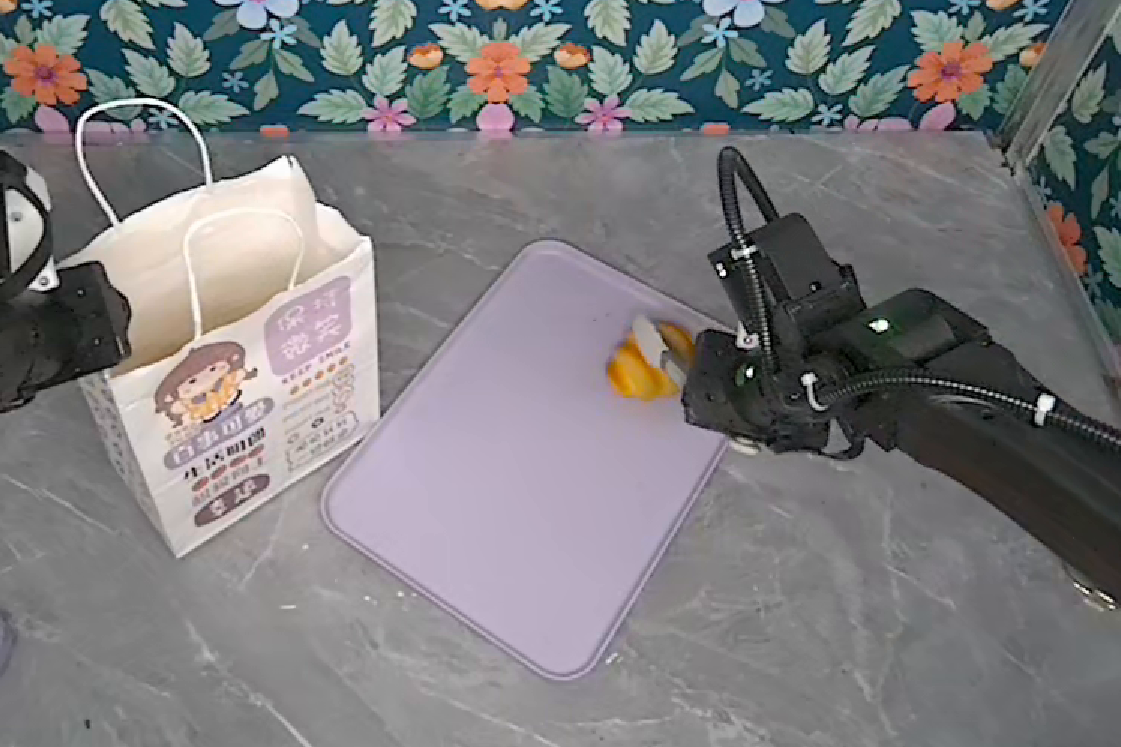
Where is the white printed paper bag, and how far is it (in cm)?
(252, 360), 81.3 cm
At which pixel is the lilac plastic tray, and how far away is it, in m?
(542, 501), 0.950 m
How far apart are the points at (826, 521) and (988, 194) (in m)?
0.457
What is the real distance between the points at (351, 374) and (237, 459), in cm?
11.3
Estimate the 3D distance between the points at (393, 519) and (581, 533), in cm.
16.0
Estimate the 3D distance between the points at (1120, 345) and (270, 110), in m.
0.923
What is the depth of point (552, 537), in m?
0.927
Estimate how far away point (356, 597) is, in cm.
91.1
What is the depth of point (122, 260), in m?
0.814
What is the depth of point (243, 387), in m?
0.822
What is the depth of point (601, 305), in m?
1.090
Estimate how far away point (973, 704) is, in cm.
85.4
